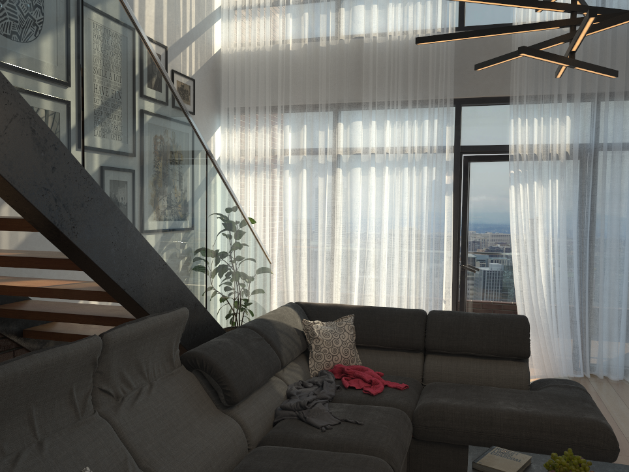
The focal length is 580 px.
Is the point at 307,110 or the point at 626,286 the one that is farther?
the point at 307,110

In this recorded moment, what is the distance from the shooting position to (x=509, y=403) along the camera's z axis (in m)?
3.12

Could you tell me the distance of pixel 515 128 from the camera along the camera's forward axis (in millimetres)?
5080

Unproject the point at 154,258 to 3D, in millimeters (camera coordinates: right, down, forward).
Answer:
(-736, 105, 2650)

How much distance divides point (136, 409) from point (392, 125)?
3.89 metres

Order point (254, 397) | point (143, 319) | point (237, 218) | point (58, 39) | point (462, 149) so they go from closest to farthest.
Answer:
point (58, 39) → point (143, 319) → point (254, 397) → point (237, 218) → point (462, 149)

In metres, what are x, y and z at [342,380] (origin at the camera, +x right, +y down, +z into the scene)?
(0.16, 0.85, 3.41)

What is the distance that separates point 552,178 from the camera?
5.02 m

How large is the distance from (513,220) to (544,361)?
124 centimetres

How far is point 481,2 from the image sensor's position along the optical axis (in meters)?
2.08

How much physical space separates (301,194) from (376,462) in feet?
12.2

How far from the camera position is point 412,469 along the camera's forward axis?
310 centimetres

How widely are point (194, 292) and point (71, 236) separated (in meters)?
1.10

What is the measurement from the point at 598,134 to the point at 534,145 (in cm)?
51

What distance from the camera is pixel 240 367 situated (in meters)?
2.83

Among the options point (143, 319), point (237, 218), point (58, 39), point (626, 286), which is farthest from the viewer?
point (626, 286)

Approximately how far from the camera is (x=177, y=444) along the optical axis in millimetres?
2251

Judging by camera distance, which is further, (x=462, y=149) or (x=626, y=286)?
(x=462, y=149)

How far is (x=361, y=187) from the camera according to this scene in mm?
5522

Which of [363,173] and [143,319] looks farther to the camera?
[363,173]

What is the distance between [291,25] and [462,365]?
361cm

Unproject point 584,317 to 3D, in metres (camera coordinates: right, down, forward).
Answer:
(2.32, 0.70, 5.00)

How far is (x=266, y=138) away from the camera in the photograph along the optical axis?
5.73 m
